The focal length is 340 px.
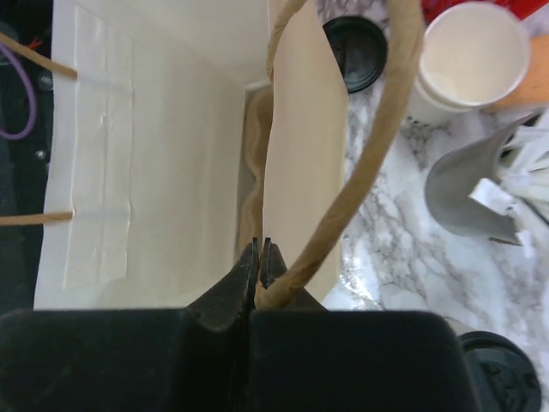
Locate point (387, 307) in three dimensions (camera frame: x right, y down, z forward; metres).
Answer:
(0.134, 0.121, 0.408)

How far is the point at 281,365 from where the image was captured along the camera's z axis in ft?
0.100

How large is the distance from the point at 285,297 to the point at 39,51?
0.551 meters

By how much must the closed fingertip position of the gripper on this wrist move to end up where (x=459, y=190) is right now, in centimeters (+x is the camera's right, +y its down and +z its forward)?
(17.8, -3.5, 16.6)

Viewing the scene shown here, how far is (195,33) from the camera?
0.271 metres

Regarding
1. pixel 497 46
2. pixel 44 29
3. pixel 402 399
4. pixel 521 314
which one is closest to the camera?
pixel 402 399

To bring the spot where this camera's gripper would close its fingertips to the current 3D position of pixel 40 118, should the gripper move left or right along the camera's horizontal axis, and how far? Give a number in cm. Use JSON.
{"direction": "left", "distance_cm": 32.2}

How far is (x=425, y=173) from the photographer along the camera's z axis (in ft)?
1.331

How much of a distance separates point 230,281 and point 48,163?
466 millimetres

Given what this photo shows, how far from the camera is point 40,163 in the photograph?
1.513 feet

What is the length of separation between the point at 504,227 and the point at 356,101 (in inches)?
8.95

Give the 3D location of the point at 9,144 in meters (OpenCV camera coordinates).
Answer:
(-0.376, -0.089, 0.468)

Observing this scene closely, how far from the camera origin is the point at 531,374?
0.908 ft

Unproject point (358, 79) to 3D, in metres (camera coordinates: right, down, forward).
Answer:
(0.097, -0.154, 0.402)

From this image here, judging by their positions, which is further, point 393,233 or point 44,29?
point 44,29

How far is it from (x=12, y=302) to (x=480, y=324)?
0.612 metres

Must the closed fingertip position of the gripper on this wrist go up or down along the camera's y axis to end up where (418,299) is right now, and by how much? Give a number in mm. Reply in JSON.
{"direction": "down", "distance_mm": 91}

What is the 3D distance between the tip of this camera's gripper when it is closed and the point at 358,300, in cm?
29.8

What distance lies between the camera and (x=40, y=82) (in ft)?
1.506

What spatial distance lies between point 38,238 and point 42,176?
0.085 meters

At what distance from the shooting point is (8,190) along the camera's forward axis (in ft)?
1.529

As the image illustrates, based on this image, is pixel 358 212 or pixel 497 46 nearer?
pixel 497 46

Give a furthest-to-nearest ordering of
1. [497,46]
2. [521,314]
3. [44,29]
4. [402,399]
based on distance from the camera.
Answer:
[44,29] → [521,314] → [497,46] → [402,399]

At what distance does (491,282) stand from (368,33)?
0.330 m

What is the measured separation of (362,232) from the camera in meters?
0.413

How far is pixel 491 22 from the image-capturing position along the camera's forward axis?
28.4cm
